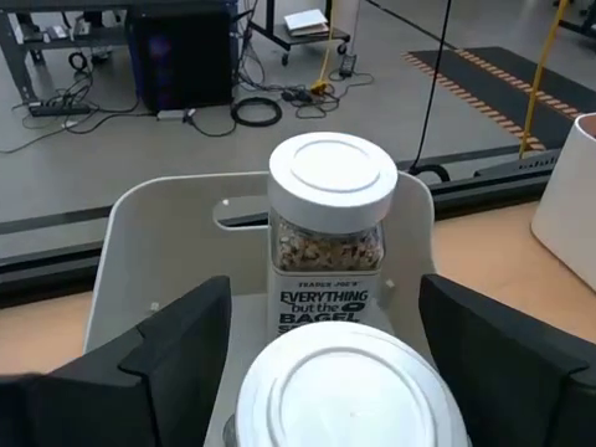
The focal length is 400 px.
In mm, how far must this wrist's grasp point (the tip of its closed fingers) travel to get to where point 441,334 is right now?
32

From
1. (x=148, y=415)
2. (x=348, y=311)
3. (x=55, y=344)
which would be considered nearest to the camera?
(x=148, y=415)

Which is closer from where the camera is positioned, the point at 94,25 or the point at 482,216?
the point at 482,216

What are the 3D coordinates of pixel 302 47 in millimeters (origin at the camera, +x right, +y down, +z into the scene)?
(29, -1267, 2911)

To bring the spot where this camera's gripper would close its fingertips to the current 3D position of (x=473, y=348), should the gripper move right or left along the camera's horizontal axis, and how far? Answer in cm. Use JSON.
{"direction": "right", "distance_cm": 2.8}

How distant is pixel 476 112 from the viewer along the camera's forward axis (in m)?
2.305

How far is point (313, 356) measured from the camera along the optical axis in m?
0.083

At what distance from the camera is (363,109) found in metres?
2.270

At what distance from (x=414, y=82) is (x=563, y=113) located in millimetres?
862

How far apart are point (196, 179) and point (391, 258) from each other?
101mm

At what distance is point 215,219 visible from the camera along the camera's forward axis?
19.3 cm

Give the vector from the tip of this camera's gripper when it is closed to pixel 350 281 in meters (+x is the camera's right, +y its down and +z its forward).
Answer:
(0.013, 0.001, 0.039)

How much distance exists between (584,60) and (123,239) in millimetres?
3887

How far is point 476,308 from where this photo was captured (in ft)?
0.267

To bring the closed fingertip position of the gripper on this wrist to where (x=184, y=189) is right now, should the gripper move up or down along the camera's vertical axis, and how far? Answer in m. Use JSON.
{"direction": "up", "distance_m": 0.035}

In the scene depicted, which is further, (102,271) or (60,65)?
(60,65)

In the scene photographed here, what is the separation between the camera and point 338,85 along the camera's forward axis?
8.122 feet

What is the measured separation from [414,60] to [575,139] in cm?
294.4

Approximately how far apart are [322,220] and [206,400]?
6.3 cm

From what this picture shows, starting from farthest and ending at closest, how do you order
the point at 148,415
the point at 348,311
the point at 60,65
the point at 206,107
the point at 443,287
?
the point at 60,65, the point at 206,107, the point at 348,311, the point at 443,287, the point at 148,415

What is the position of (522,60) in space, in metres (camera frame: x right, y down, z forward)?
(1.645, -1.200, 3.005)

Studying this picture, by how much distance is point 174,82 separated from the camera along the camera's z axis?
2042mm

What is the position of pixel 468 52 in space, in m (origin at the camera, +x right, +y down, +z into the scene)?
(1.284, -1.287, 3.073)

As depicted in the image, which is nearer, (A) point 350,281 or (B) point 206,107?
(A) point 350,281

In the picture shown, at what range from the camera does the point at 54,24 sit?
2.305 metres

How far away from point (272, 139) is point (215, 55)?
536mm

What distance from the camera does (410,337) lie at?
7.89 inches
